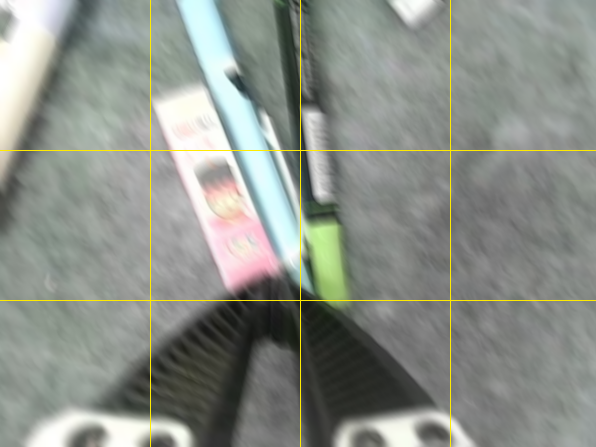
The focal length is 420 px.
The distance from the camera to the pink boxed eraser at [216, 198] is 12.0 cm.
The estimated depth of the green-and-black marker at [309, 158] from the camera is 12.8 cm.
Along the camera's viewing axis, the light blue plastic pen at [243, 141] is 12.7 cm out.
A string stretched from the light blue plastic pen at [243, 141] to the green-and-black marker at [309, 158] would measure 2.1 cm.
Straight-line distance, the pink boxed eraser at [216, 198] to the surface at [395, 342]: 7.4 cm.
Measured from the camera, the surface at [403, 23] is 14.6 cm away.
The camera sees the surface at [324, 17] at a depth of 14.3 cm.
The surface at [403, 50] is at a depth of 14.5 cm.
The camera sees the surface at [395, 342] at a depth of 13.8 cm.
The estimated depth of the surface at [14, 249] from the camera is 12.7 cm.
